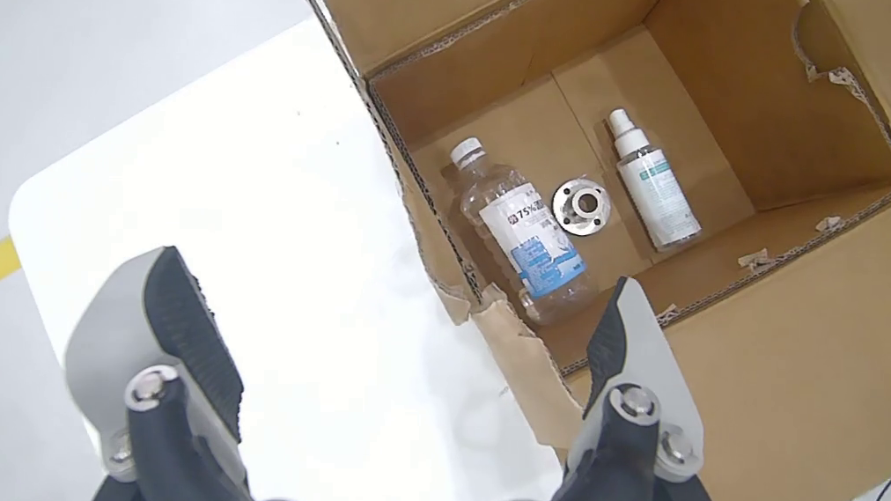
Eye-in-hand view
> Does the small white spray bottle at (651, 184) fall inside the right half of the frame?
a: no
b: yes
b
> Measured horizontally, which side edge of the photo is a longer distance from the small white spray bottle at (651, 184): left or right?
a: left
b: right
a
